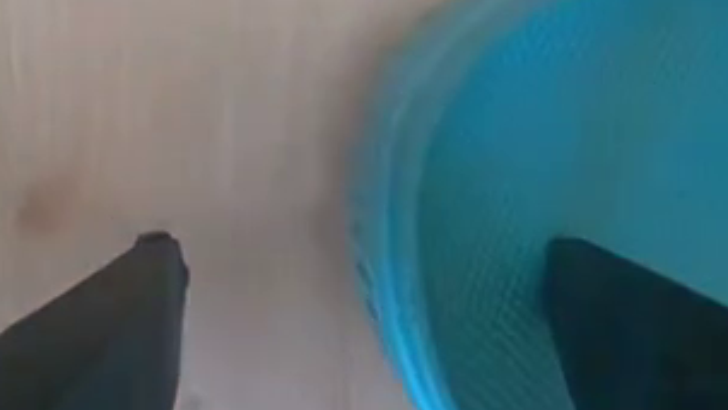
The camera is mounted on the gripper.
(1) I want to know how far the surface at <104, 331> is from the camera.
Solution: The z-distance from the camera to the surface at <104, 331> is 0.074 m.
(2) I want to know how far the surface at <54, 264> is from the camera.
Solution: The z-distance from the camera to the surface at <54, 264> is 0.113 m.
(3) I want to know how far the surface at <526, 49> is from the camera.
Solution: The z-distance from the camera to the surface at <526, 49> is 0.111 m.
